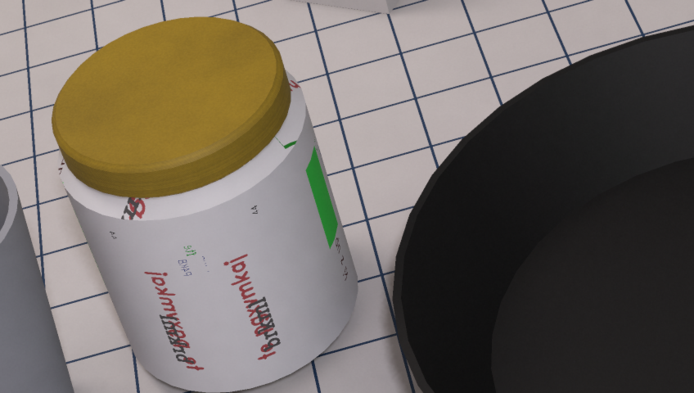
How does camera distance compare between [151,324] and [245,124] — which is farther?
[151,324]

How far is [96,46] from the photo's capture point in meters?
0.893

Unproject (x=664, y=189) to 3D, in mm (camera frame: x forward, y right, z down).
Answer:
(737, 119, -3)

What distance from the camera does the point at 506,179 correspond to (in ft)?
2.378

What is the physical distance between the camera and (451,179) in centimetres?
71.0

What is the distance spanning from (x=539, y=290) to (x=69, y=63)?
27.9cm

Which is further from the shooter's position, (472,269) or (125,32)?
(125,32)

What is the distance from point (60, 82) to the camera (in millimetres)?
878

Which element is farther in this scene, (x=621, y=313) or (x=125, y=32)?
(x=125, y=32)

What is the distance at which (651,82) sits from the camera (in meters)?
0.741

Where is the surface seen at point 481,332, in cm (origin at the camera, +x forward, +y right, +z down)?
(69.6, 4.8, 4.8)

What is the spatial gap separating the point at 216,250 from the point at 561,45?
0.224m

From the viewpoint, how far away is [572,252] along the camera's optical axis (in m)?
0.722

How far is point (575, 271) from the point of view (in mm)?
715

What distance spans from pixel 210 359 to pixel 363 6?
0.229 meters

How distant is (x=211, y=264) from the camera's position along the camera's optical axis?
664 mm

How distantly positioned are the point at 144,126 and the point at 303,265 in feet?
0.250
